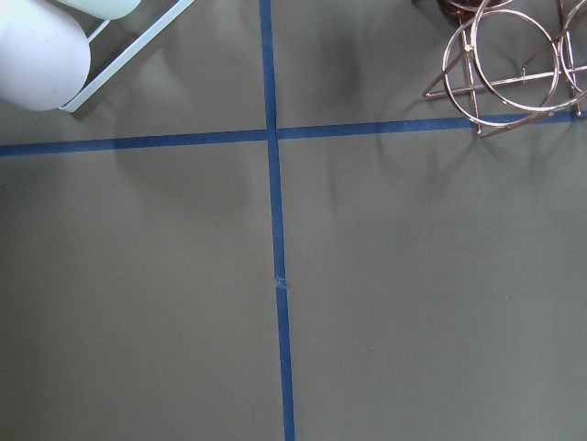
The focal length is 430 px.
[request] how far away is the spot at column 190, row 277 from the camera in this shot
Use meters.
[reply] I'd say 0.393 meters.
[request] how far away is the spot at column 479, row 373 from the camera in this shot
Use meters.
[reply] About 0.390 meters.
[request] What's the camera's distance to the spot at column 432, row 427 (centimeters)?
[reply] It's about 39.4 centimeters away.
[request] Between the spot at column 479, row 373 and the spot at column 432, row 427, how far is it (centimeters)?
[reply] I get 6.6 centimeters.
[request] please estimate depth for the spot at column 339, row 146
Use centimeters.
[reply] It's about 38.2 centimeters away.
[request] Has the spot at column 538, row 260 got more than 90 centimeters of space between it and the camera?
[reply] No
